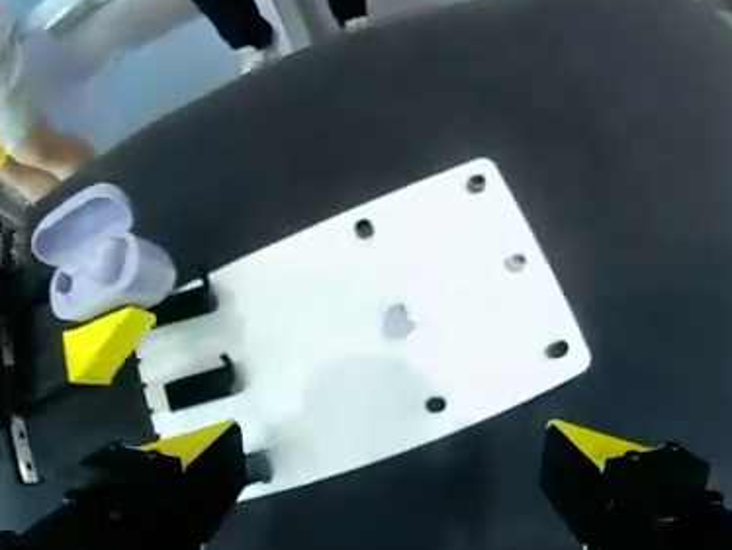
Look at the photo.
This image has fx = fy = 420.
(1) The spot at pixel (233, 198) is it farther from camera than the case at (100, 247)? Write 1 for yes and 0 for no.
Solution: 1
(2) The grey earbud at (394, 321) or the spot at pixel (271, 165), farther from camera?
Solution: The spot at pixel (271, 165)
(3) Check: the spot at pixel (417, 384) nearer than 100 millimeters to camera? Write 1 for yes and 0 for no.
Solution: 0
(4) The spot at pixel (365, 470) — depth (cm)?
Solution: 23.3 centimeters
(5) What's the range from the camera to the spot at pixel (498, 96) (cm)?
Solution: 28.8 centimeters
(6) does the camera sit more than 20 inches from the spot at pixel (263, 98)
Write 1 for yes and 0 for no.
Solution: 0
